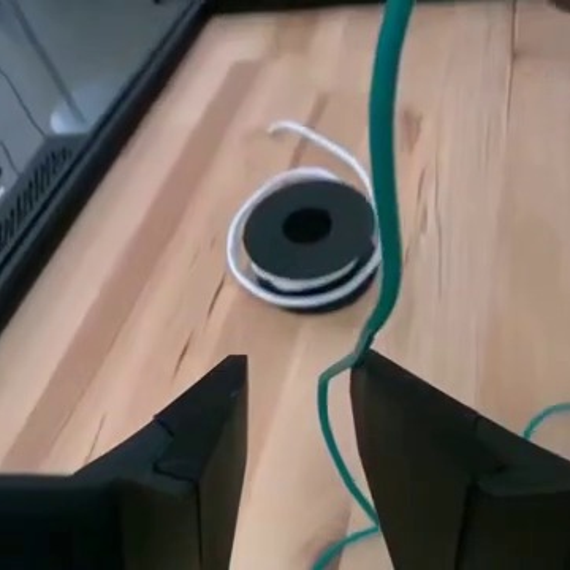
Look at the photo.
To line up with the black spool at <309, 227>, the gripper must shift right.
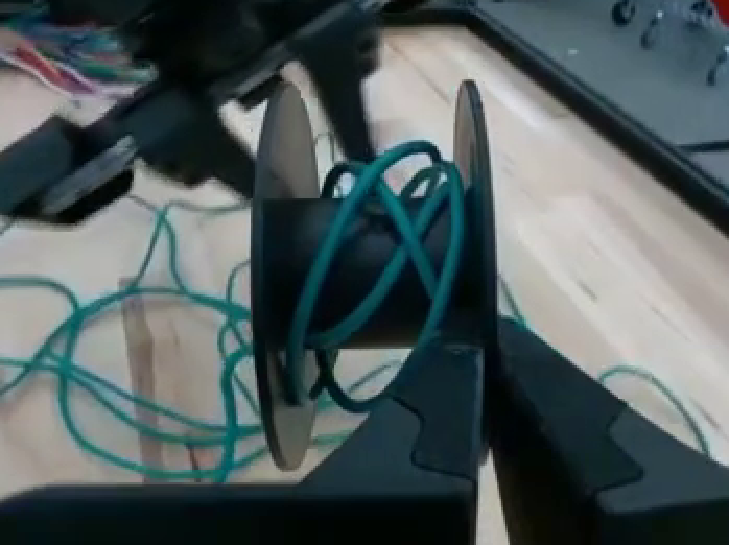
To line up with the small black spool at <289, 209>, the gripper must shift left.
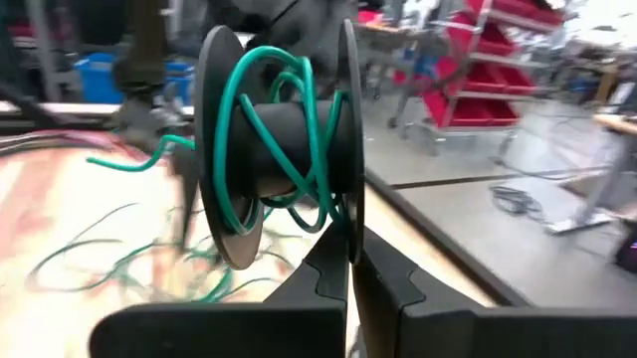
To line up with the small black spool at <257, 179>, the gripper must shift left.
